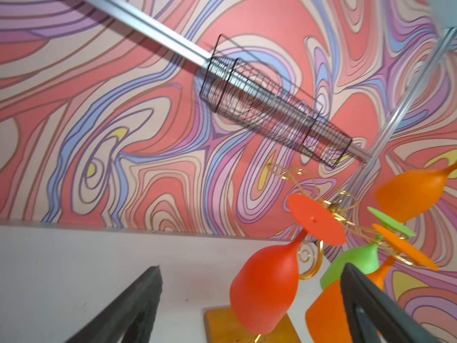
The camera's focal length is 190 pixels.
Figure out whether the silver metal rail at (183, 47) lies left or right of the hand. Left
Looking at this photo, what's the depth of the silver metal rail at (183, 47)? About 39.7 centimetres
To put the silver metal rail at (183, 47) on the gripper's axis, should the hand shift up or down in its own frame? Up
